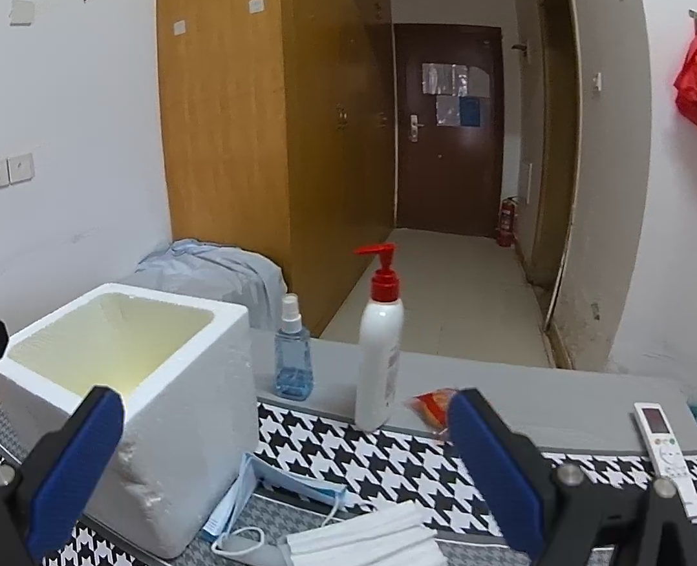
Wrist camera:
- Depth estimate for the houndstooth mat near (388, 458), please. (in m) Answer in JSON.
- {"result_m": 0.375}
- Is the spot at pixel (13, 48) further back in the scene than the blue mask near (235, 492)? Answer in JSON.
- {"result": true}
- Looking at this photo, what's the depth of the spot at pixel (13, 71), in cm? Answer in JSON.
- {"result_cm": 74.1}
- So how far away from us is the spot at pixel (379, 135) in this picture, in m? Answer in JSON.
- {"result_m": 2.912}
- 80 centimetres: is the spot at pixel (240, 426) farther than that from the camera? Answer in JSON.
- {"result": false}
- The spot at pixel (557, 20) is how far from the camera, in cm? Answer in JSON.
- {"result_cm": 191.3}
